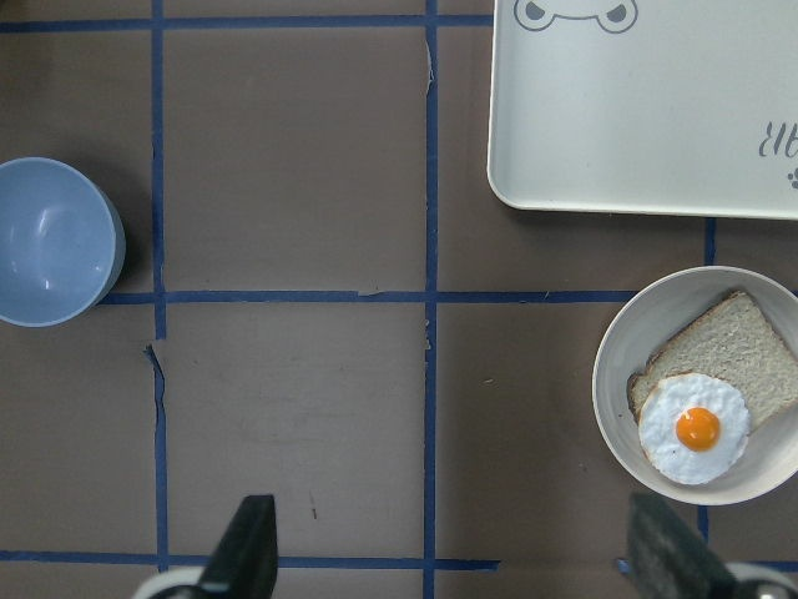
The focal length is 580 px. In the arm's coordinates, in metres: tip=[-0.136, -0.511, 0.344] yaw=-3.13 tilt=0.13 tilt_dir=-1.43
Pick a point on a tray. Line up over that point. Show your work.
Tray: at (644, 106)
Where the gripper would land: (427, 371)
Offset right in the picture ≈ 0.191 m
Offset up in the picture ≈ 0.225 m
Picture right, in the arm's axes = (cos(yaw), sin(yaw)) = (cos(-3.13), sin(-3.13)) = (-1.000, -0.012)
Picture up, in the arm's axes = (-sin(yaw), cos(yaw)) = (0.012, -1.000)
Move = offset right * picture right + offset up * picture up = 0.191 * (-1.000, -0.012) + 0.225 * (0.012, -1.000) = (-0.188, -0.227) m
New position = tip + move = (-0.136, -0.511) + (-0.188, -0.227) = (-0.324, -0.738) m
Distance to move = sqrt((-0.188)^2 + (-0.227)^2) = 0.295 m
Lined up before moving (within 0.02 m)? 0.295 >= 0.02, so no
